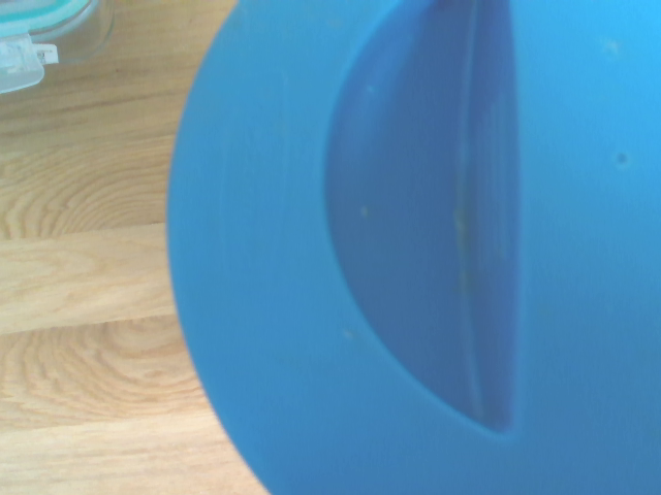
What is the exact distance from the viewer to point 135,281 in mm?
337

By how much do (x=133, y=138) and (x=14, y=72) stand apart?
67 millimetres

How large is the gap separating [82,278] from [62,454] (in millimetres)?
89

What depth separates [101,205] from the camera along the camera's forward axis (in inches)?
13.61

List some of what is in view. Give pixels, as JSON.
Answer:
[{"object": "blue lid", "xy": [433, 249]}]

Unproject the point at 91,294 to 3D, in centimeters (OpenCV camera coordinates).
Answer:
(-12.8, 2.8, 33.5)

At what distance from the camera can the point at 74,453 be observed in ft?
1.042

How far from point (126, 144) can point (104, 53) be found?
0.191ft

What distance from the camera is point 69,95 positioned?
1.178 ft

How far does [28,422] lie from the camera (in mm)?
321

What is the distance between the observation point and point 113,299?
1.097 feet

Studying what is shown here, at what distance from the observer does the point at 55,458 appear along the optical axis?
0.317 meters

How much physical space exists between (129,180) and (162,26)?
0.095 metres

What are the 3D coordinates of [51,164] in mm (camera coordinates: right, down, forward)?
(-156, -43, 351)

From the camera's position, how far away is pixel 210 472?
315 millimetres
